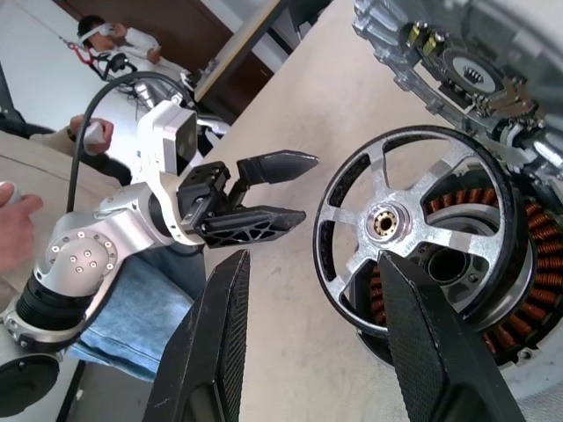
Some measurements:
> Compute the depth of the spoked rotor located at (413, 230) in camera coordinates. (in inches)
Its depth is about 4.4 in.
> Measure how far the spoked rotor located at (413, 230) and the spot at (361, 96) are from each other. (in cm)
I'd say 25.2 cm.
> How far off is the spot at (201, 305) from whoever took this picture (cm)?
Close to 7.3 cm.
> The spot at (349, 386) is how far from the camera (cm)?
The camera is 16.4 cm from the spot at (349, 386).
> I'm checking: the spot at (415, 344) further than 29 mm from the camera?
Yes.
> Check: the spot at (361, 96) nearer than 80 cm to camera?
Yes.
